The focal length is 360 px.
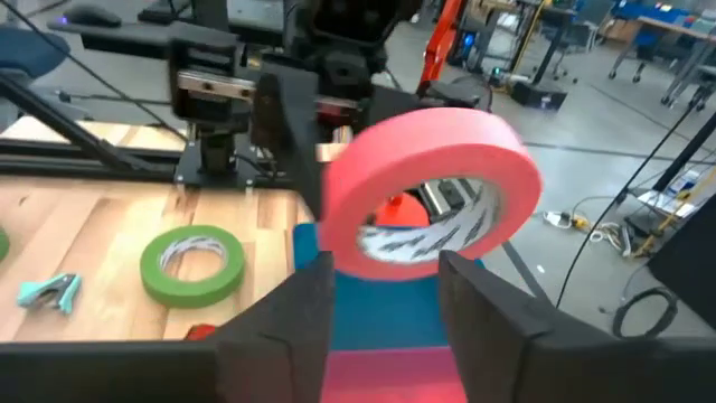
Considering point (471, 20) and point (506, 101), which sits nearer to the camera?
point (506, 101)

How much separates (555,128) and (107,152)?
3.92 meters

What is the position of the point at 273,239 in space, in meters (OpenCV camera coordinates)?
(-0.120, 0.052, 0.537)

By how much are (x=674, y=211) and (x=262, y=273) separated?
2.65 metres

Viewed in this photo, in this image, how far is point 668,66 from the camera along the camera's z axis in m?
5.67

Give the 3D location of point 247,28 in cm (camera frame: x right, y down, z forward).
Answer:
(-27.1, -44.3, 91.4)

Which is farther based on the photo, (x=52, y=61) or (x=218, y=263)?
(x=52, y=61)

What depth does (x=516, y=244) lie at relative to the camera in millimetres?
2012

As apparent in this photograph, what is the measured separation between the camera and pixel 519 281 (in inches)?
69.77

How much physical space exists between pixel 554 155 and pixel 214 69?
338.6 centimetres

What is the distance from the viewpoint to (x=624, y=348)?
4.3cm

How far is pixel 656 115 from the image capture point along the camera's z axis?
15.080 feet

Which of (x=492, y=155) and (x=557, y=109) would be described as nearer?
(x=492, y=155)

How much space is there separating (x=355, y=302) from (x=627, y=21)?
748.6 cm

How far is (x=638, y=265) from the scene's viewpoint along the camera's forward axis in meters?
2.06

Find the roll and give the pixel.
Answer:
[431, 196]

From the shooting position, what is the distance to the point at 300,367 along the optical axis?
62 millimetres

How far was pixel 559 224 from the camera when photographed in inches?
88.33
